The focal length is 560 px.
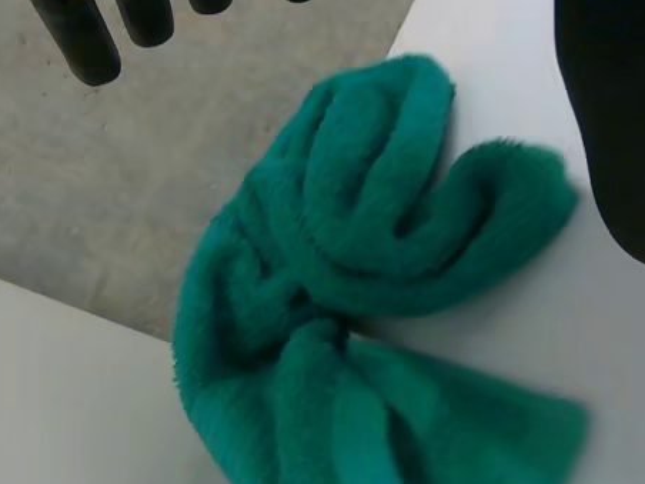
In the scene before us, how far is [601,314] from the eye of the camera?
0.168 metres

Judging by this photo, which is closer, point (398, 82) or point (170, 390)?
point (398, 82)

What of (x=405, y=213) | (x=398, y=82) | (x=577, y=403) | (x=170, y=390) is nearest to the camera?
(x=577, y=403)

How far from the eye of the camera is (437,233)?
0.208 m

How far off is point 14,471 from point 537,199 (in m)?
0.264

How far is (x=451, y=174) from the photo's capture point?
213mm

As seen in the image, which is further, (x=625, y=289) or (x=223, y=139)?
(x=223, y=139)

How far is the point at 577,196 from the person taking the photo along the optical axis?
0.639 feet

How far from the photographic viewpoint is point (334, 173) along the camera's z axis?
24.9 cm

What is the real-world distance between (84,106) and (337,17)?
223mm

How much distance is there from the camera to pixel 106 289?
46.4cm

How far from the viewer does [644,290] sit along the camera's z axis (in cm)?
15.8

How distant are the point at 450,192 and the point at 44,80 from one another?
0.353 metres

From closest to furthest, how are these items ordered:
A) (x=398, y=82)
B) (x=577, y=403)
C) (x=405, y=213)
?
(x=577, y=403)
(x=405, y=213)
(x=398, y=82)

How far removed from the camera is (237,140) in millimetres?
471

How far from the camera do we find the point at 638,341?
0.503 feet

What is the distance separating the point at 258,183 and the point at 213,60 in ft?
0.758

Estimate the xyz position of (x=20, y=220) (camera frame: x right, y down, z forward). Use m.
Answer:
(-0.238, -0.017, 0.436)

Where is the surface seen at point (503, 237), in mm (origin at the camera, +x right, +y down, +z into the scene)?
(63, -2, 198)

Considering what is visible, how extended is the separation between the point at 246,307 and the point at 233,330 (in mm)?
13

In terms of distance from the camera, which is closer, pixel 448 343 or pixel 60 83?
pixel 448 343

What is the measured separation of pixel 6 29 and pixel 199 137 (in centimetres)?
16.4

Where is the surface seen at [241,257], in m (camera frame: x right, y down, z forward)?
(-0.039, 0.007, 0.271)
